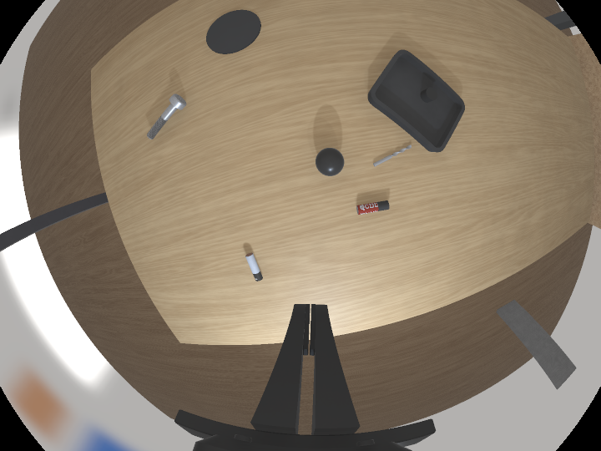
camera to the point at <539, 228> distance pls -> Around 30.3 cm.
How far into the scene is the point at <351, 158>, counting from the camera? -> Around 29.6 cm.
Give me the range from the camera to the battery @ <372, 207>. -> Around 30.4 cm.
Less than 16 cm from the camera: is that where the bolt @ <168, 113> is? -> No.
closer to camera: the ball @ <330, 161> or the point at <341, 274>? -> The ball @ <330, 161>.
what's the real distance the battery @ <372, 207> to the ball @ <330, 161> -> Around 9.9 cm.
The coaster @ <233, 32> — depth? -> Around 22.9 cm.
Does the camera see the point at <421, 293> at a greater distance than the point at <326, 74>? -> Yes.
